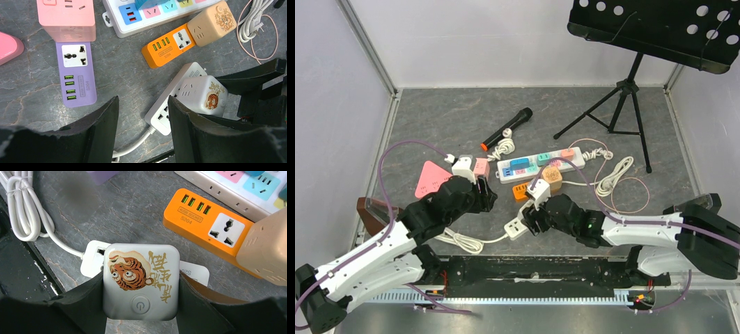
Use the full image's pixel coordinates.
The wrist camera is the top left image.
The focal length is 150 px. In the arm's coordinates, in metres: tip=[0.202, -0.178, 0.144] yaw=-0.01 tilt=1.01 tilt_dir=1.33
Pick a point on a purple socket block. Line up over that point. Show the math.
Purple socket block: at (76, 73)
Spot straight below the gripper: (119, 97)
Offset right in the image ≈ -0.073 m
Offset up in the image ≈ 0.038 m
Image right, in the arm's axes = (cos(yaw), sin(yaw)) = (cos(-0.01), sin(-0.01)) = (1.000, -0.010)
Image up, in the arm's axes = (-sin(yaw), cos(yaw)) = (0.010, 1.000)
Move = offset right × image right + offset up × image up = -0.073 × (1.000, -0.010) + 0.038 × (0.010, 1.000) = (-0.073, 0.039) m
Target = tip + move = (0.202, -0.178) + (-0.073, 0.039) = (0.129, -0.139) m
Distance to move = √((-0.073)² + 0.039²) = 0.083 m
Lined up before moving (within 0.02 m)? 0.083 ≥ 0.02, so no
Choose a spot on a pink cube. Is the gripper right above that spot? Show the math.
Pink cube: at (66, 15)
Spot straight below the gripper: (119, 97)
Offset right in the image ≈ -0.080 m
Offset up in the image ≈ 0.096 m
Image right, in the arm's axes = (cos(yaw), sin(yaw)) = (cos(-0.01), sin(-0.01)) = (1.000, -0.010)
Image up, in the arm's axes = (-sin(yaw), cos(yaw)) = (0.010, 1.000)
Move = offset right × image right + offset up × image up = -0.080 × (1.000, -0.010) + 0.096 × (0.010, 1.000) = (-0.079, 0.097) m
Target = tip + move = (0.202, -0.178) + (-0.079, 0.097) = (0.123, -0.081) m
Distance to move = √((-0.079)² + 0.097²) = 0.125 m
Lined up (within 0.02 m)? 0.125 ≥ 0.02, so no
